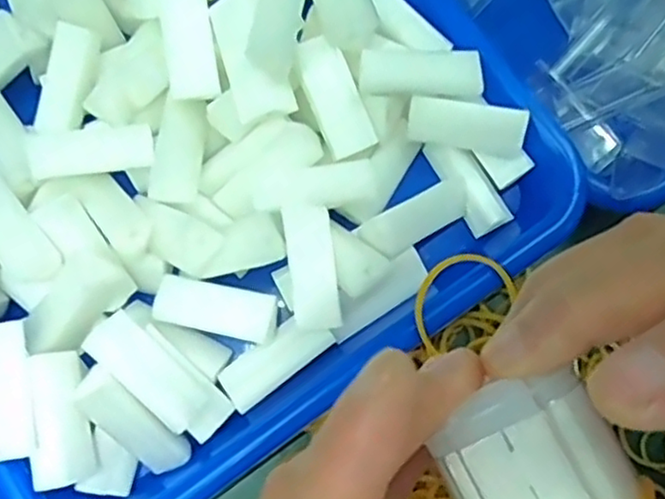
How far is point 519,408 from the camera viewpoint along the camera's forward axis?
5.48 inches

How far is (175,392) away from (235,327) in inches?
1.26

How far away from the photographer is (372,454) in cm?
10.6

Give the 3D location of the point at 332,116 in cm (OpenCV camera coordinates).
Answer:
(0.0, -5.1, 25.6)

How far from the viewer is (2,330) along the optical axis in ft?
0.755

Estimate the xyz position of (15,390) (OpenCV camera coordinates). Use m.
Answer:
(-0.108, 0.048, 0.228)

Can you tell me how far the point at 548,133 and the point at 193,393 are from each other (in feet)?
0.559

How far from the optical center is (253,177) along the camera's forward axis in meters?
0.265

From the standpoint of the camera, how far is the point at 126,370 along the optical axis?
231mm

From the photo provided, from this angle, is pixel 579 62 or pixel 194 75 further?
pixel 579 62

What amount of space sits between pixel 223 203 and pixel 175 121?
0.037 m

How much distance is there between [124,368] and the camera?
231mm

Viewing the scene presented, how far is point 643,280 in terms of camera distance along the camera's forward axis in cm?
12.6

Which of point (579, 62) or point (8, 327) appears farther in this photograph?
point (579, 62)

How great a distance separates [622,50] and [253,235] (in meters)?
0.177

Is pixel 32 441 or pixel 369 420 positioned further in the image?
pixel 32 441

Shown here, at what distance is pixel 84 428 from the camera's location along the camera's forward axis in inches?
9.39

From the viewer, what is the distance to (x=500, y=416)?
0.139m

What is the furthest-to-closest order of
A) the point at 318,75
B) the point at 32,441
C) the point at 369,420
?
the point at 318,75, the point at 32,441, the point at 369,420

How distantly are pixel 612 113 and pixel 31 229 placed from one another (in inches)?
9.24

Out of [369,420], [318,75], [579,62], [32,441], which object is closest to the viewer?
[369,420]

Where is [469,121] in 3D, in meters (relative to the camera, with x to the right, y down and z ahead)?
(0.053, -0.050, 0.260)

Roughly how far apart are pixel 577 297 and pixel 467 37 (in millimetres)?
173
